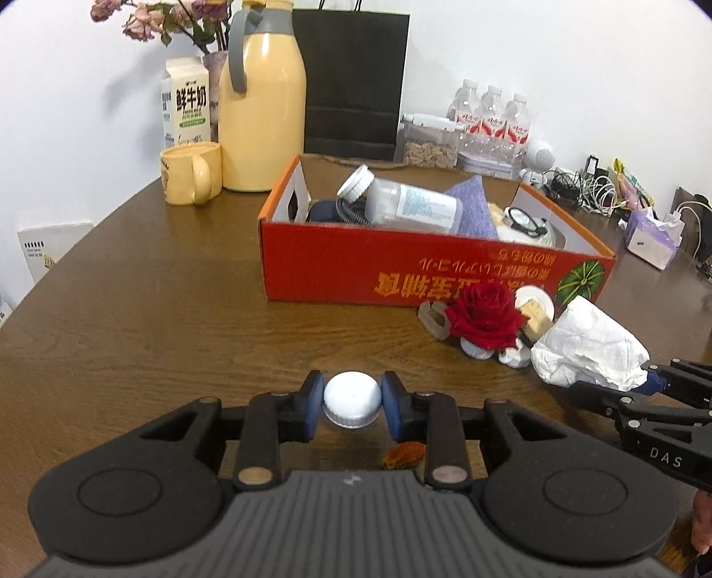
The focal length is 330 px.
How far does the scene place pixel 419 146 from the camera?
562mm

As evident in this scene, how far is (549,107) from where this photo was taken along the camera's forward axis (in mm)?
607

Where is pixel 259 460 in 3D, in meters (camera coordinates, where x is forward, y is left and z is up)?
(0.064, 0.021, -0.036)

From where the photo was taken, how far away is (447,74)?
581mm

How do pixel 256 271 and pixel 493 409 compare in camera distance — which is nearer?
pixel 493 409

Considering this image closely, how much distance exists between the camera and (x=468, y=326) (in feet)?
0.72

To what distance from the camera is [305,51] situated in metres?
0.47

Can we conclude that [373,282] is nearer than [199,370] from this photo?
No

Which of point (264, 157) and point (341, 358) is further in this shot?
point (264, 157)

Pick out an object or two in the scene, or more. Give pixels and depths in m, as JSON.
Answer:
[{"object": "plastic bottle", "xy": [400, 206], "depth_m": 0.284}, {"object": "orange scrap", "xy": [402, 455], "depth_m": 0.156}, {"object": "white bottle cap", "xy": [352, 399], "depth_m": 0.133}, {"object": "wooden table", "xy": [155, 320], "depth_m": 0.232}]

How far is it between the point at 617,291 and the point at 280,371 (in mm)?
423

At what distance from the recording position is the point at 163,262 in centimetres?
30.0

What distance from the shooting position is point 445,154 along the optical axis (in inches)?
22.28

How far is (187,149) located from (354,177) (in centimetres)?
32.5

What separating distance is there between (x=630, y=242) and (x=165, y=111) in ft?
2.93

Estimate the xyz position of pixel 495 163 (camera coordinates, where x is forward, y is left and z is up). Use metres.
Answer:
(0.579, -0.280, 0.264)

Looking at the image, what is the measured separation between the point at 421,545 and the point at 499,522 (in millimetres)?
14

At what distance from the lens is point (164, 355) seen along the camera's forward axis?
0.673 ft
